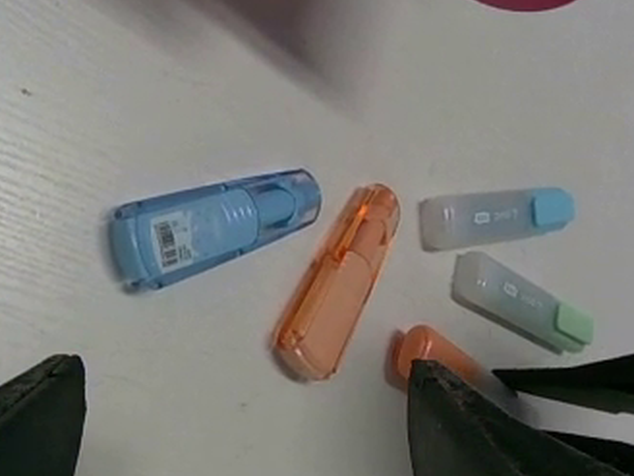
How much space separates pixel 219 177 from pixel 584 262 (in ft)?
0.918

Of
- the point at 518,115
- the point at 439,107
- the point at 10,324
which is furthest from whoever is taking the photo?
the point at 518,115

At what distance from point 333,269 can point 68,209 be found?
10.3 cm

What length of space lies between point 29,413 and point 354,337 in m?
0.200

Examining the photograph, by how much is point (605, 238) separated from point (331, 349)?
0.894ft

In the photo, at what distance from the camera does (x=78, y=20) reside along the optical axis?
222 mm

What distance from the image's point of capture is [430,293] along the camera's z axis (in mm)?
343

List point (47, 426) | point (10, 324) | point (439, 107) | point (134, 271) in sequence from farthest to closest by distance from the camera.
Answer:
1. point (439, 107)
2. point (134, 271)
3. point (10, 324)
4. point (47, 426)

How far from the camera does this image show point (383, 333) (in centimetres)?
31.7

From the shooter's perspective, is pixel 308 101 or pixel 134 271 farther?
pixel 308 101

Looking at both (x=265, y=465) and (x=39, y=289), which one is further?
(x=265, y=465)

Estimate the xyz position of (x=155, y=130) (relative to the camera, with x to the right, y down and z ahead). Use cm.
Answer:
(-5.1, -3.4, 24.0)

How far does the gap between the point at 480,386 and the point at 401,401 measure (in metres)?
0.058

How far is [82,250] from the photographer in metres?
0.218

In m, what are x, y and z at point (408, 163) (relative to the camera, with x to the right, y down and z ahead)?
(0.039, -0.032, 0.336)

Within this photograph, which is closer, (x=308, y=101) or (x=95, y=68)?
(x=95, y=68)

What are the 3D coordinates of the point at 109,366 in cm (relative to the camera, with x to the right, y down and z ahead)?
(-6.2, 3.8, 22.2)

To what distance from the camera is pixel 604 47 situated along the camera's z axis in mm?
494

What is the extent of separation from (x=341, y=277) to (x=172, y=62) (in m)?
0.097

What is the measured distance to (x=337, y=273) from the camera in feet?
0.923

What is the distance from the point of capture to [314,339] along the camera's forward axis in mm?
269

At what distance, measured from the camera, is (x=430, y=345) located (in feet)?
1.061

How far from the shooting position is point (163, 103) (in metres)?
0.243
